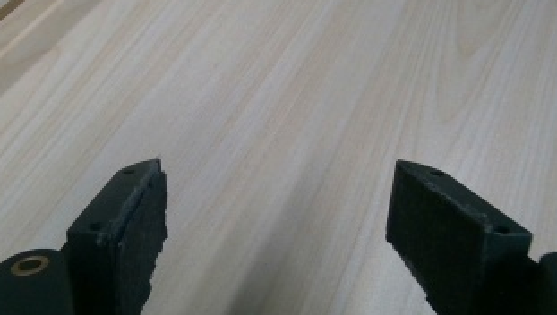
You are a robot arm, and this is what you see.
> Which one is more in the foreground, the surface at (486,303) or the surface at (246,102)?
surface at (486,303)
> The surface at (102,101) and the surface at (355,74): which of them is farther from the lens?
surface at (355,74)
> How far apart are the surface at (246,102) and the surface at (355,74) in real space, point to point? (Unit: cm) Digits only.
5.5
